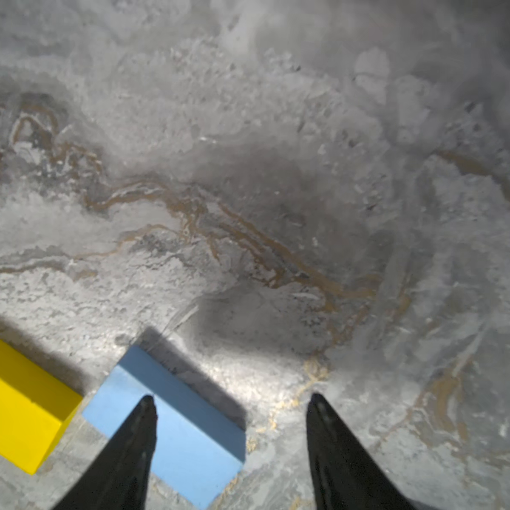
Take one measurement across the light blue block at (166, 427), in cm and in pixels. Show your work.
Real size ≈ 5.9 cm
Edge pixels: (106, 378), (231, 479)
Apparent size = √((231 - 106)² + (479 - 378)²) = 161 px
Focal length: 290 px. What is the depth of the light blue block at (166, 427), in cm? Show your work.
Depth = focal length · real size / apparent size = 290 · 5.9 / 161 = 10.6 cm
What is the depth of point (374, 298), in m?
0.111
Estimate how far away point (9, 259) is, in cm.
11.8
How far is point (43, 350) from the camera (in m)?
0.123
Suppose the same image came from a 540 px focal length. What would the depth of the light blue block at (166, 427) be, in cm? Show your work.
Depth = focal length · real size / apparent size = 540 · 5.9 / 161 = 19.8 cm
